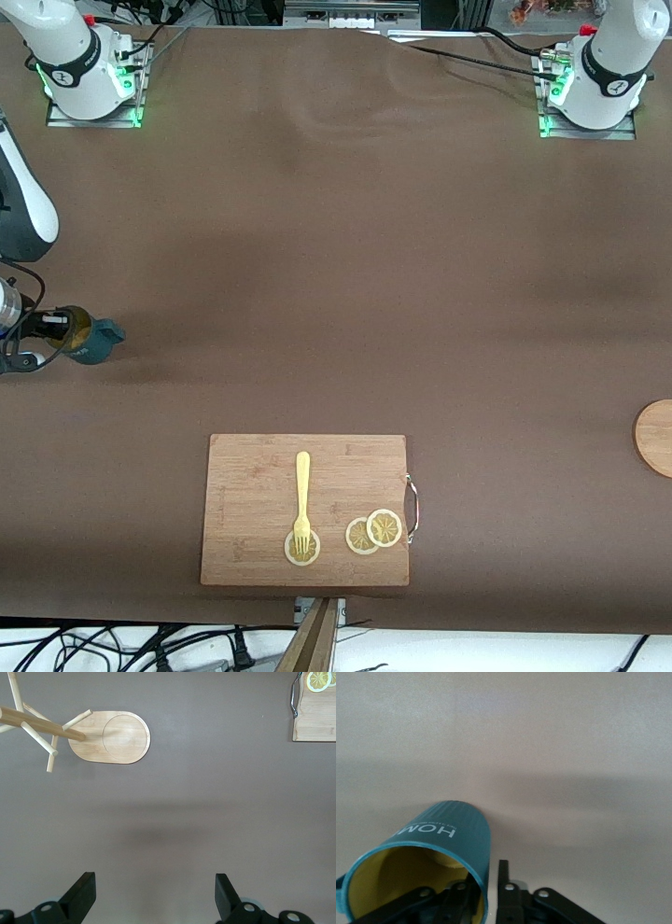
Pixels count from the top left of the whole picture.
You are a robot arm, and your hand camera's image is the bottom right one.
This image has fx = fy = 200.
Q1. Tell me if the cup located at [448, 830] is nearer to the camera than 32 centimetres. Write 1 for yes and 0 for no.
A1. 1

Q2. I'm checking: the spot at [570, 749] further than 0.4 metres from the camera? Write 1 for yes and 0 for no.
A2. 0

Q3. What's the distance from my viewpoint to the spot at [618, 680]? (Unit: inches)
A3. 6.7 inches

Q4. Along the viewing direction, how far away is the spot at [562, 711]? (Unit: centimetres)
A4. 17.7 centimetres

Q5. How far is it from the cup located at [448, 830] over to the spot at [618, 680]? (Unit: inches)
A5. 7.2 inches

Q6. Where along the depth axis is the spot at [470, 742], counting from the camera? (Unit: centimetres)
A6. 18.5 centimetres

